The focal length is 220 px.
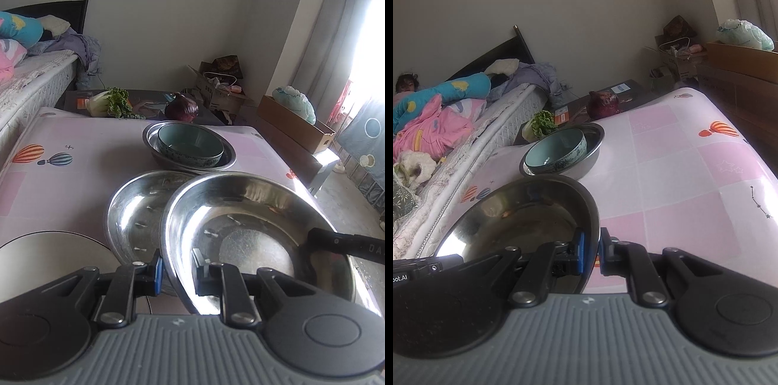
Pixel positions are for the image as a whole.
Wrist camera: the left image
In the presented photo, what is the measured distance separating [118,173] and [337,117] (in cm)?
266.1

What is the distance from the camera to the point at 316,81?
1.216m

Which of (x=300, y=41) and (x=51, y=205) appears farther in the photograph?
(x=300, y=41)

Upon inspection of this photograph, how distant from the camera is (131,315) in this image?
0.195ft

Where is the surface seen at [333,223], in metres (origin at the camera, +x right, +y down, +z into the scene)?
(0.970, 0.197, 1.273)

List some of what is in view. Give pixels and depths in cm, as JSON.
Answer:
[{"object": "red cabbage", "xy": [182, 108], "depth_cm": 60.3}, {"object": "large steel basin", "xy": [258, 228], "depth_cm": 20.9}, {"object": "smaller steel basin", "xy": [231, 157], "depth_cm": 38.2}, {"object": "white plate", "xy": [37, 260], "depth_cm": 17.9}, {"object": "teal bowl", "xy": [190, 145], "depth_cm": 40.0}, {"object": "leafy vegetable", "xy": [110, 104], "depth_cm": 51.4}]

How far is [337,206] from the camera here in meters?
1.450

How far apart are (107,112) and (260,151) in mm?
412

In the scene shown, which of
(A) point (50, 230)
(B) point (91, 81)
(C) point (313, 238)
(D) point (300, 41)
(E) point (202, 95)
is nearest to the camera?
(C) point (313, 238)

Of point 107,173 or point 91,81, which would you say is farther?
point 91,81

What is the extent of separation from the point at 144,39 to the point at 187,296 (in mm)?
1825

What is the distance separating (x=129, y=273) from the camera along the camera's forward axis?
0.284ft

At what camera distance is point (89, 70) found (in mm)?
1158

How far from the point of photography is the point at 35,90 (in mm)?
520

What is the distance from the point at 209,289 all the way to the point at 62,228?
0.216 meters

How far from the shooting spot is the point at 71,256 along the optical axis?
0.194 m

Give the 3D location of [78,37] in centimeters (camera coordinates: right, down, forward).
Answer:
(-71.3, -103.0, 104.0)

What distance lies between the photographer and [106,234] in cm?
20.8
